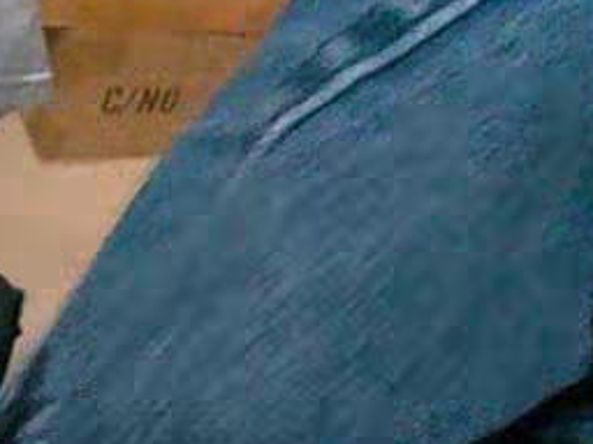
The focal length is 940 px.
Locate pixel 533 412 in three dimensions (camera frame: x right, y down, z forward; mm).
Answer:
(27, 22, 108)

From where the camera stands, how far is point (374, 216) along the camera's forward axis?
0.342 feet

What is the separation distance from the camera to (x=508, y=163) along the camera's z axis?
110mm

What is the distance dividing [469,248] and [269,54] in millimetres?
36

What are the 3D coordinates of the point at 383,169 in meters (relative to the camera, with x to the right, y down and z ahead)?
(0.010, -0.006, 0.106)

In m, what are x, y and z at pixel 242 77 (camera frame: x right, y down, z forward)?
(-0.007, -0.019, 0.122)

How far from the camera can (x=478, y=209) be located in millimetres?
108

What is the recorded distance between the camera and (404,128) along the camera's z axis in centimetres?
10.8

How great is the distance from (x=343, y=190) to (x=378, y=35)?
2.1 centimetres

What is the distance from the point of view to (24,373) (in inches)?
3.67

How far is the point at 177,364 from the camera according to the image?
3.71 inches

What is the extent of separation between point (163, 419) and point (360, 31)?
5.2 centimetres

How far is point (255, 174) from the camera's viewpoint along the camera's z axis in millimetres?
105

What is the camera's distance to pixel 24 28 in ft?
1.179

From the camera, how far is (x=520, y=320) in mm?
111
